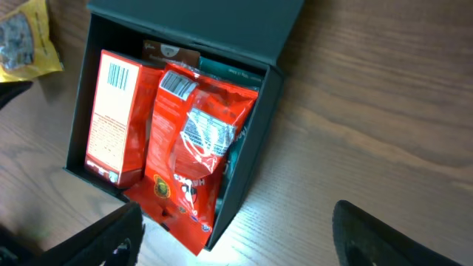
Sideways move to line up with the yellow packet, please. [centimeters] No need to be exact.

For the yellow packet: 31 cm left.

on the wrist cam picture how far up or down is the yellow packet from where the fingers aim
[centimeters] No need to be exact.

Around 3 cm up, I think.

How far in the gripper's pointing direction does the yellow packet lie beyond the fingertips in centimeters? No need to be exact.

29 cm or so.

